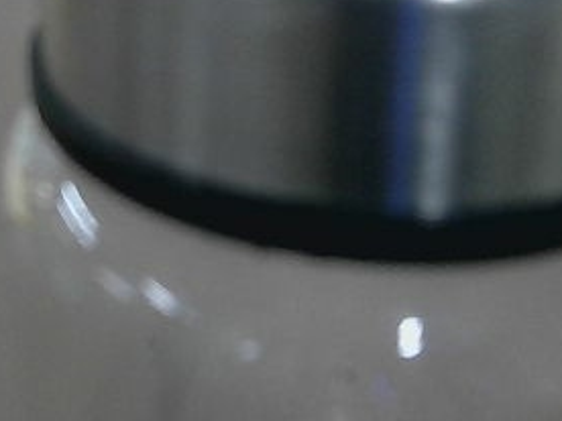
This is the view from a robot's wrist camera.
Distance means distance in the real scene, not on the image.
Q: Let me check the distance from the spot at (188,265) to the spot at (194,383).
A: Roughly 4.8 centimetres.
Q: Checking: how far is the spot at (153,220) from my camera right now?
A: Roughly 30.8 centimetres.
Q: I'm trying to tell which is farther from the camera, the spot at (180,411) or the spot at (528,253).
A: The spot at (528,253).
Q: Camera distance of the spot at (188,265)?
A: Roughly 29.2 centimetres.
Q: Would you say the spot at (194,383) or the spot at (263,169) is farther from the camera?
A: The spot at (263,169).
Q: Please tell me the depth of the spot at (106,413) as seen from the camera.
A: Roughly 24.6 centimetres.
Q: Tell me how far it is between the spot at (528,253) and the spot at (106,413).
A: Roughly 14.8 centimetres.
